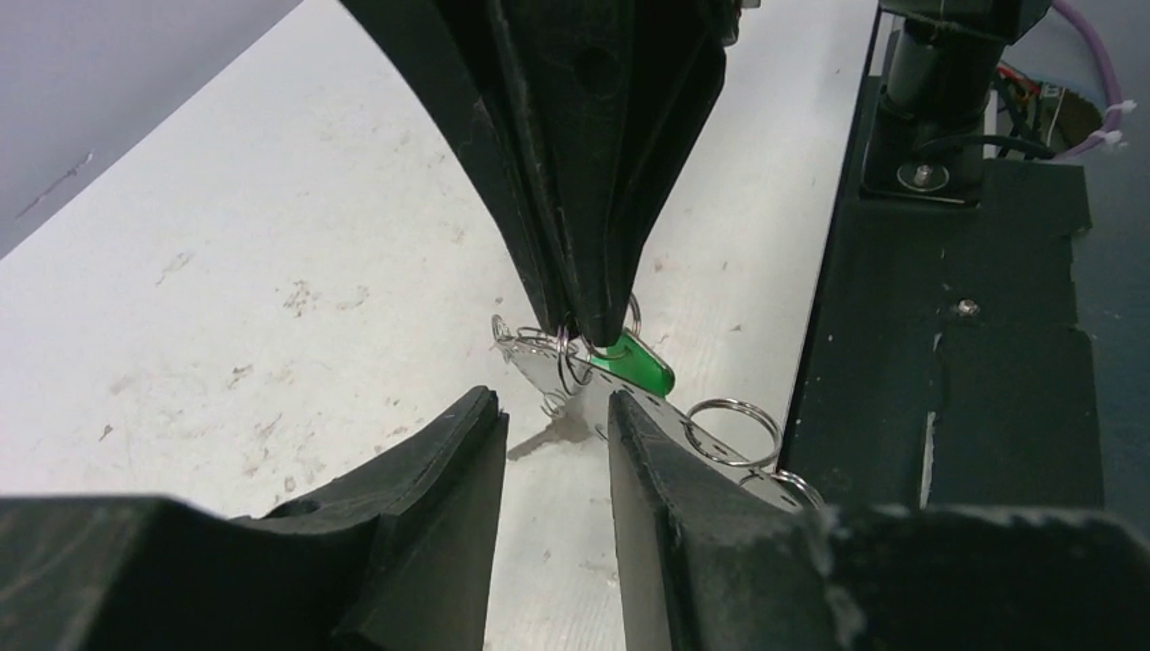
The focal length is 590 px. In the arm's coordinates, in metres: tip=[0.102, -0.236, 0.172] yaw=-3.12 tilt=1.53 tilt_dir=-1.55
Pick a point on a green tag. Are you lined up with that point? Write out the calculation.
Green tag: pixel (636, 365)
Where the gripper would land, going straight down: (622, 574)
Gap right in the picture ≈ 0.021 m
Gap up in the picture ≈ 0.014 m
Picture right, in the arm's axes = (cos(yaw), sin(yaw)) = (cos(-3.12), sin(-3.12)) = (-1.000, -0.022)
Picture up, in the arm's axes = (-sin(yaw), cos(yaw)) = (0.022, -1.000)
Move = gap right × picture right + gap up × picture up = 0.021 × (-1.000, -0.022) + 0.014 × (0.022, -1.000) = (-0.021, -0.014) m
Target = tip + move = (0.102, -0.236) + (-0.021, -0.014) = (0.081, -0.250) m
Distance to move = √((-0.021)² + (-0.014)²) = 0.025 m
Lined up (within 0.02 m)? 0.025 ≥ 0.02, so no
